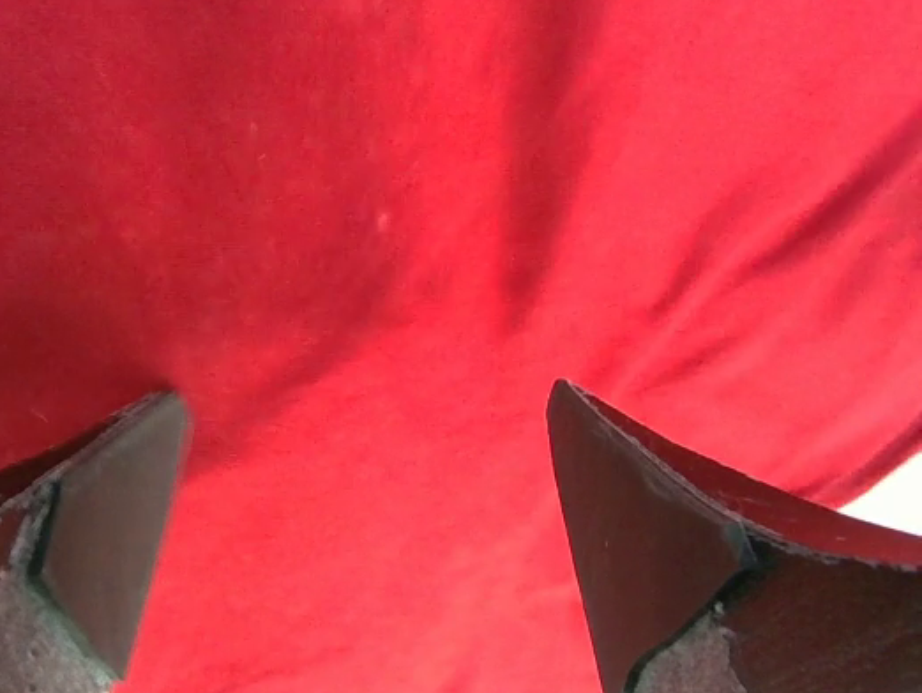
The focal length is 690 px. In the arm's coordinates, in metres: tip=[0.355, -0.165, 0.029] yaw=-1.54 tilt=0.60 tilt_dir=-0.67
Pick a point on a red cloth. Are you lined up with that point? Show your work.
Red cloth: pixel (350, 167)
Spot straight below the gripper: (329, 369)
Offset right in the image ≈ 0.005 m
Offset up in the image ≈ 0.048 m
Image right, in the arm's axes = (cos(yaw), sin(yaw)) = (cos(-1.54), sin(-1.54)) = (0.031, -1.000)
Image up, in the arm's axes = (-sin(yaw), cos(yaw)) = (1.000, 0.031)
Move = offset right × image right + offset up × image up = 0.005 × (0.031, -1.000) + 0.048 × (1.000, 0.031) = (0.048, -0.004) m
Goal = tip + move = (0.355, -0.165) + (0.048, -0.004) = (0.403, -0.169) m
Length of the move = √(0.048² + (-0.004)²) = 0.048 m
Lined up (within 0.02 m)? 0.048 ≥ 0.02, so no
